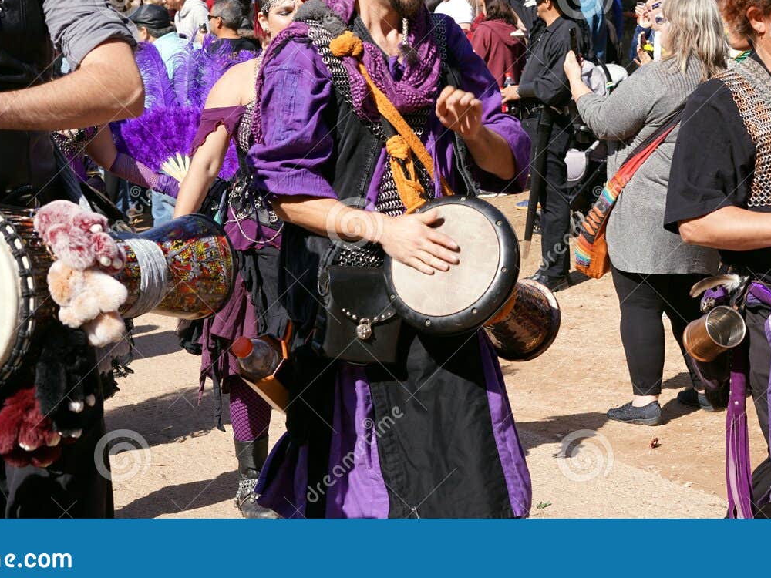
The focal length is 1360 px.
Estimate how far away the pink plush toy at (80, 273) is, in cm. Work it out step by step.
Edge pixels: (68, 200), (102, 348)
True size: about 28.1 cm
Size in the image = sqrt((102 - 68)^2 + (348 - 200)^2) = 152 px
Distance from the camera = focal length * true size / size in the image = 1360 * 28.1 / 152 = 251.4 cm
